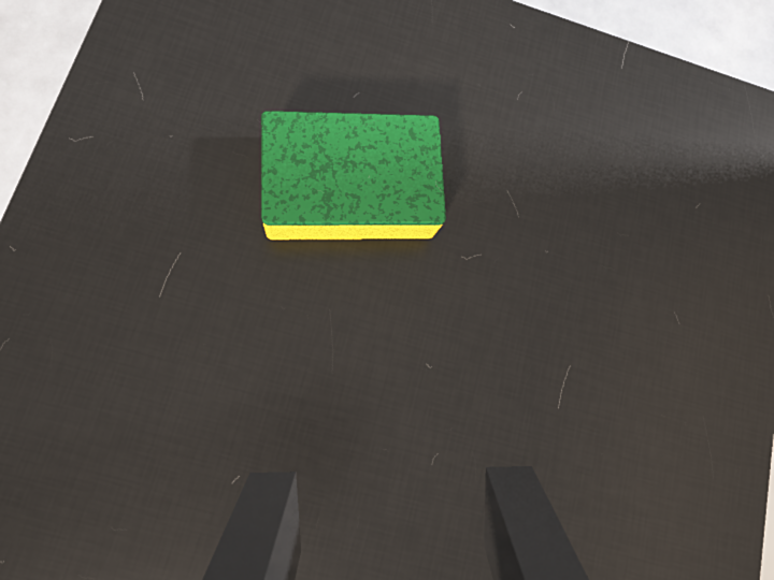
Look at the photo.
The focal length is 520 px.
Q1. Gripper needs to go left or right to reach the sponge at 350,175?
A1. Left.

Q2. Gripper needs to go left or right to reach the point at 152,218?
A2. Left.

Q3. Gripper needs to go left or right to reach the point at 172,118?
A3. Left.

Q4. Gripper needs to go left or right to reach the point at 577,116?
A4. Right.

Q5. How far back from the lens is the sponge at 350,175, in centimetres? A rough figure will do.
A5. 32cm.

